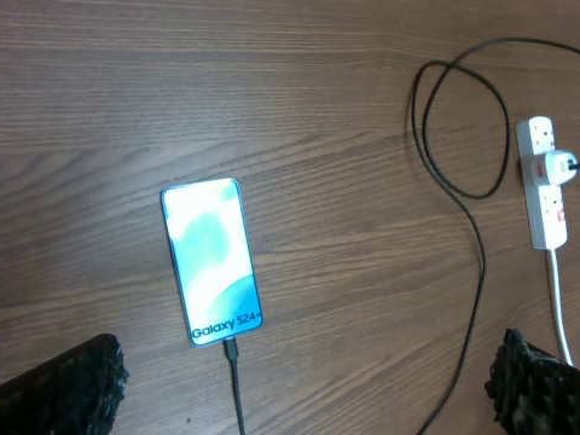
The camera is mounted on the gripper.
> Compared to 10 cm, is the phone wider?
No.
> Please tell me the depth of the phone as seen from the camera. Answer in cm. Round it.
39
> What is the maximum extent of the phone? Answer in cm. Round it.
16
